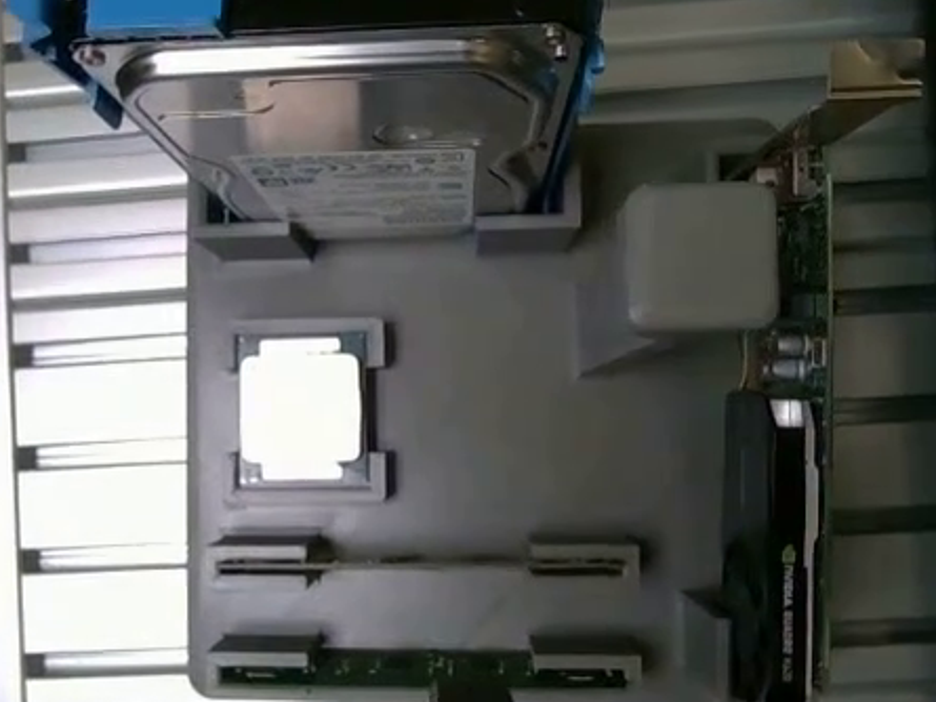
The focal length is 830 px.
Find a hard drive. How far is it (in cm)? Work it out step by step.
Location: (390, 89)
Edge pixels: (80, 83), (589, 83)
Span in pixels = 589 - 80 = 509 px
Real span ≈ 10.9 cm
Depth = focal length · real span / span in pixels = 830 · 10.9 / 509 = 17.8 cm
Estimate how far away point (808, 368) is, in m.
0.22
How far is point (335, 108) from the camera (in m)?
0.18
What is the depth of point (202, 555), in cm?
30.5
